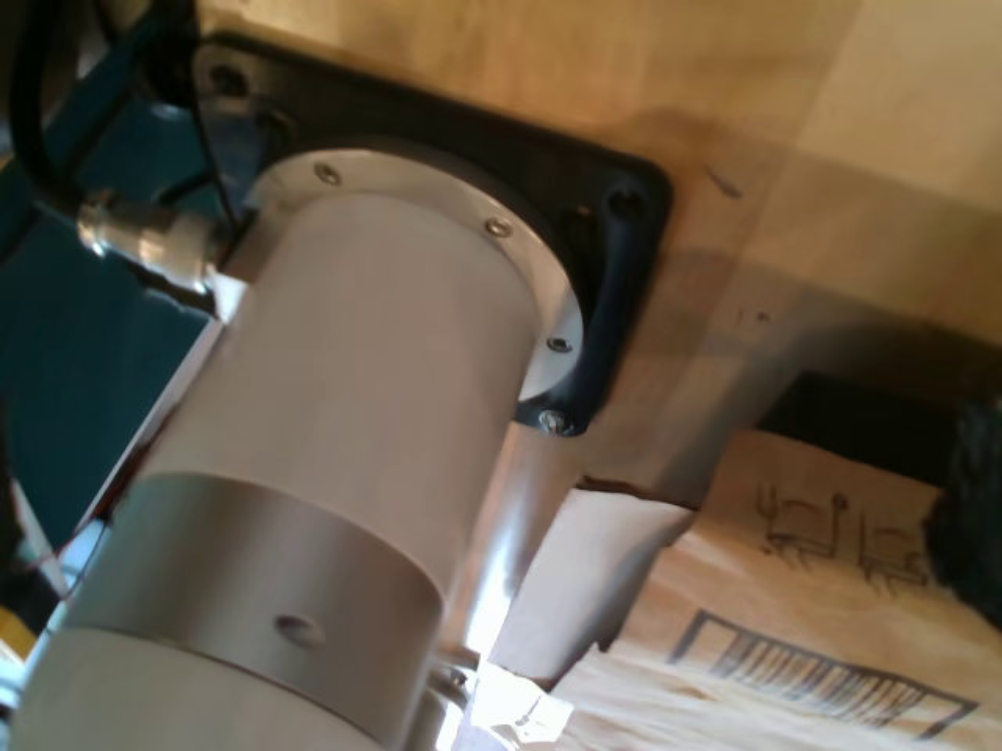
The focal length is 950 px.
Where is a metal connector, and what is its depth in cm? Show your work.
Pixel: (168, 241)
Endpoints: (140, 264), (155, 205)
Size in the image = √((155 − 140)² + (264 − 205)²) = 61 px
True size ≈ 2.0 cm
Depth = focal length × true size / size in the image = 950 × 2.0 / 61 = 31.1 cm
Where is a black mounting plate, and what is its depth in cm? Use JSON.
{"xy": [273, 105], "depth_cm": 29.1}
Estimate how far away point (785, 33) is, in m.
0.233
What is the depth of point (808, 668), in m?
0.264
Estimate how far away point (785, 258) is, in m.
0.292
